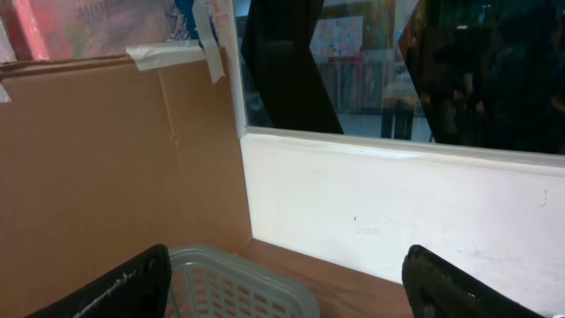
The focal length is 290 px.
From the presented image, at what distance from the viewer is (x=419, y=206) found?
65.3 cm

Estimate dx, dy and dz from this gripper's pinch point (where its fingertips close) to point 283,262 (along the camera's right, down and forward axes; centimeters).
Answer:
(-0.2, 27.2, 75.1)

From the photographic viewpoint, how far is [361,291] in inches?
28.89

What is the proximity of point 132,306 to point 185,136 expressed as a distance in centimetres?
62.2

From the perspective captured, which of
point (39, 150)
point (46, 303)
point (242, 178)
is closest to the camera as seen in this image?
point (39, 150)

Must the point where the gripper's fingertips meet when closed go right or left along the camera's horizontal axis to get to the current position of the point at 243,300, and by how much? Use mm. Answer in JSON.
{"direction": "left", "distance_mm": 69}

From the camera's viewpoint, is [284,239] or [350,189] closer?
[350,189]

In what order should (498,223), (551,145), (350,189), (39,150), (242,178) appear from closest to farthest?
(39,150) < (551,145) < (498,223) < (350,189) < (242,178)

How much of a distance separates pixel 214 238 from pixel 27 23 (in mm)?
588

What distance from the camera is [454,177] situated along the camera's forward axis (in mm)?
599

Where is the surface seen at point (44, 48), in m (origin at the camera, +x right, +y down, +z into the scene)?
(-0.367, -0.170, 0.433)

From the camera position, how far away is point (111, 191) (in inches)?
20.88

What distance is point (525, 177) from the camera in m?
0.538

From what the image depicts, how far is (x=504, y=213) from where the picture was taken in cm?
57.5

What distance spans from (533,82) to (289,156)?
1.752 feet

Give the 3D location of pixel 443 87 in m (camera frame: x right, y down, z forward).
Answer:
(0.331, -0.151, 0.594)

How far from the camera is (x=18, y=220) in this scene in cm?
41.8

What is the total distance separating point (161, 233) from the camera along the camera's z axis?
0.637 m

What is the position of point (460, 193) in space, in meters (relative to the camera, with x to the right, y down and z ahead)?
(0.372, 0.071, 0.603)

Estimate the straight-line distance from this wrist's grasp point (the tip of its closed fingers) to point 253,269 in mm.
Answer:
384

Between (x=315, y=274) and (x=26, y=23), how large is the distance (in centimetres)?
79.3

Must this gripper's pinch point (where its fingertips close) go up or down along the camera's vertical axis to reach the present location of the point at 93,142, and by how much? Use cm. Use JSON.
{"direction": "up", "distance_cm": 6.3}

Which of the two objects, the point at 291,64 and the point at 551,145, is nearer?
the point at 551,145

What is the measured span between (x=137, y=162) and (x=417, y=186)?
598 mm

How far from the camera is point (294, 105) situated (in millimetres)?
773

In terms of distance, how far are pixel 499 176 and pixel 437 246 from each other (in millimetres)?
212

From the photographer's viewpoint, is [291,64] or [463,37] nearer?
[463,37]
